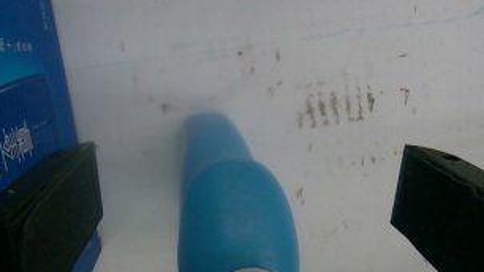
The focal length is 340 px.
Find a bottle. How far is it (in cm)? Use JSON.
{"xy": [238, 241], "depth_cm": 13.4}
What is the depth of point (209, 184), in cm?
14.9
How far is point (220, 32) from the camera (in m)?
0.277
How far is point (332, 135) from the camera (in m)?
0.307
